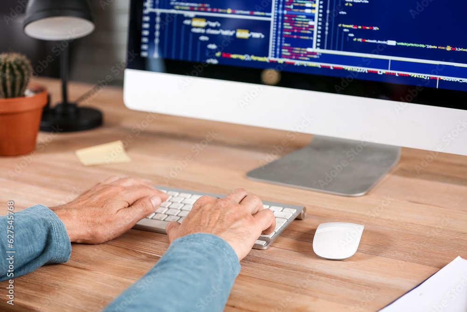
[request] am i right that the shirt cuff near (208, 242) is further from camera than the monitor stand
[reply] Nope
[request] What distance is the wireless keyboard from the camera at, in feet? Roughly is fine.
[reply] Roughly 4 feet
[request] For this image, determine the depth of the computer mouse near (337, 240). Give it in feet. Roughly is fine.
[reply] Roughly 3 feet
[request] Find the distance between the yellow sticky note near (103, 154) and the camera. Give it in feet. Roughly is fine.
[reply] Roughly 4 feet
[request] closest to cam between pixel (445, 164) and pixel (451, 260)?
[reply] Pixel (451, 260)
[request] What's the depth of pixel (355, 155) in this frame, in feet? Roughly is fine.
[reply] Roughly 4 feet
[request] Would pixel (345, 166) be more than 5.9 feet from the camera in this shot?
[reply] Nope
